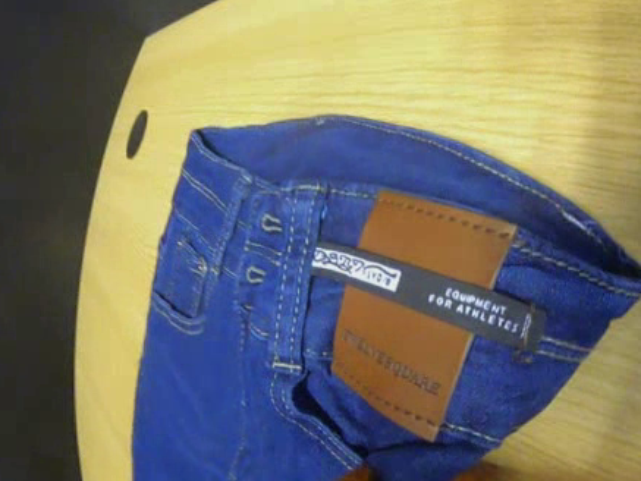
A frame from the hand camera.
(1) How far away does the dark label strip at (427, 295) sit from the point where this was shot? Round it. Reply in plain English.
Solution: Looks like 13 centimetres.
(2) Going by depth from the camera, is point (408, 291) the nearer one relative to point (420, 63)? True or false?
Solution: true
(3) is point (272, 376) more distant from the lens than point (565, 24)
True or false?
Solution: true
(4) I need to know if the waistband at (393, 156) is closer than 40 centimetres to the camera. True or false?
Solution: true
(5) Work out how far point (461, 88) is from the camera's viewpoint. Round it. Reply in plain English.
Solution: About 16 centimetres.
